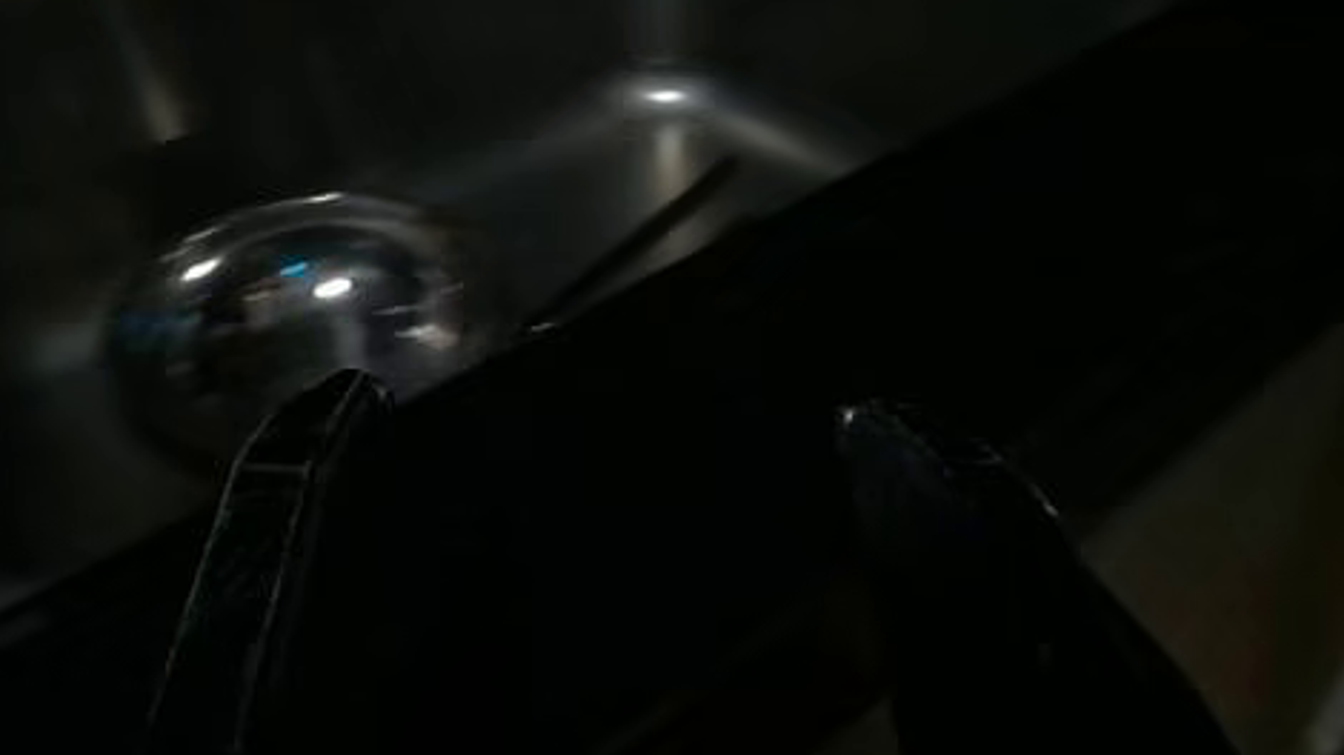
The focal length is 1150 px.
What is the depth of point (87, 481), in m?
0.480
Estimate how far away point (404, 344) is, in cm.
50.8
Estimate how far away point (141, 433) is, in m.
0.455
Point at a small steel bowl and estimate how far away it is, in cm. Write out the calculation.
Pixel: (293, 295)
Edge pixels: (115, 379), (456, 253)
Size in pixels = sqrt((456 - 115)^2 + (379 - 253)^2) = 364 px
True size: about 15.7 cm
Distance = focal length * true size / size in pixels = 1150 * 15.7 / 364 = 49.6 cm
